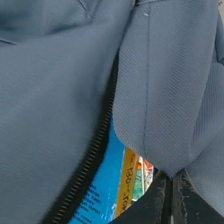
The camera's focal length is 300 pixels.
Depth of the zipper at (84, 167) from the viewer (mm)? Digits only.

169

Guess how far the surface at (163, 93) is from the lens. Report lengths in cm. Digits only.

14.1

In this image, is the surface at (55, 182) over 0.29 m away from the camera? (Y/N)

N

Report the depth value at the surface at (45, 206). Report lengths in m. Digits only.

0.166

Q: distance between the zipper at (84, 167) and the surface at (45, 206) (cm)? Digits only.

2.8

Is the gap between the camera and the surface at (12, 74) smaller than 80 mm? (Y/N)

N

